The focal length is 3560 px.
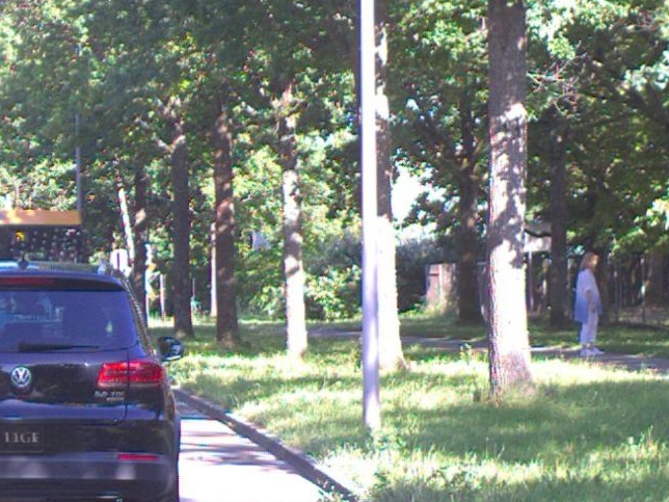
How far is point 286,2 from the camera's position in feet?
148

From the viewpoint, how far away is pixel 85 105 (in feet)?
260

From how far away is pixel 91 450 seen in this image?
63.9 ft

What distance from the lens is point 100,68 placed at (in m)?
74.5

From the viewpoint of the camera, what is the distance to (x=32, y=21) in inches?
2765

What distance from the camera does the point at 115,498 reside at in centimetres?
1948

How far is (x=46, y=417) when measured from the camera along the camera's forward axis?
19.4 metres

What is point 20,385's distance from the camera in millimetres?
19456
